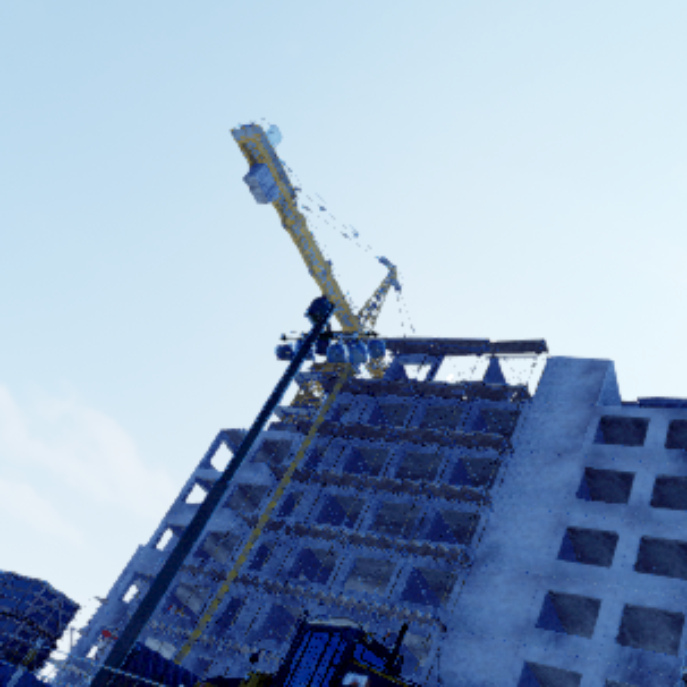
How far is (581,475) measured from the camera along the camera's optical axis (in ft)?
129

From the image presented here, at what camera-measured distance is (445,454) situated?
148 feet

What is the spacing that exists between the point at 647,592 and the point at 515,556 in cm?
726

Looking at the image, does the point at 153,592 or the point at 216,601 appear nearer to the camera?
the point at 153,592

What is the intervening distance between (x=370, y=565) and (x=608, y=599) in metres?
15.5

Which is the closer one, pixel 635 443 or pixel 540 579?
pixel 540 579

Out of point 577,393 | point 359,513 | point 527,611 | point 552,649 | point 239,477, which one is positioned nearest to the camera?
point 552,649

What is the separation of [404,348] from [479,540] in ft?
59.4

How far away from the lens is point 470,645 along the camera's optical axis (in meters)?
34.5

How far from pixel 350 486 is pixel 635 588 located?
19.3 m

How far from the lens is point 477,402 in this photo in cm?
4720

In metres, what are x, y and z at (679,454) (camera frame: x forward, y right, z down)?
(37.66, 18.50, 6.13)

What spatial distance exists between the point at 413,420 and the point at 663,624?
20786 millimetres

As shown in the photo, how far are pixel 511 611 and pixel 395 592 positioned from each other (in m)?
6.92

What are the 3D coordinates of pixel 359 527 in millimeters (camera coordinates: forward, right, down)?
(43250, 1043, 11382)

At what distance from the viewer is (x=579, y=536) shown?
38.5 m

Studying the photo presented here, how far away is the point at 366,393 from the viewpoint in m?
52.2

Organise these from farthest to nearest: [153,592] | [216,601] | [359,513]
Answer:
[359,513] > [216,601] > [153,592]

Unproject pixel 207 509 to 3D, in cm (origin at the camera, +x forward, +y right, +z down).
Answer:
(1541, -283, 360)

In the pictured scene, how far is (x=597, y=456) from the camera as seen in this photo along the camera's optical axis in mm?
39890

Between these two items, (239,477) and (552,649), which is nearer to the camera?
(552,649)

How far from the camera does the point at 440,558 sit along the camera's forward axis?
39215mm

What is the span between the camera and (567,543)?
38.9 metres
